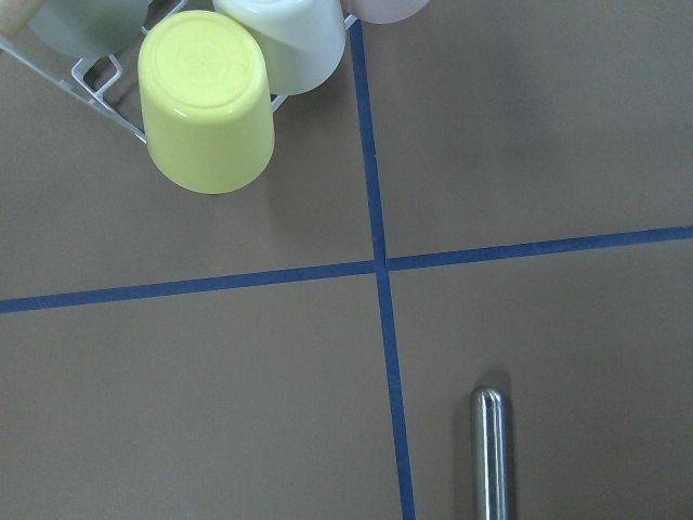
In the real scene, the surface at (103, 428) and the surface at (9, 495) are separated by 90 millimetres, point to point.
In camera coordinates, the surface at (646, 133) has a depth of 382 millimetres.
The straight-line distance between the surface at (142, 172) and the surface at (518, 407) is 336 millimetres.
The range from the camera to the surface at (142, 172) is 383 millimetres.
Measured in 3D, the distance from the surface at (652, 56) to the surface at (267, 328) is 359 millimetres.
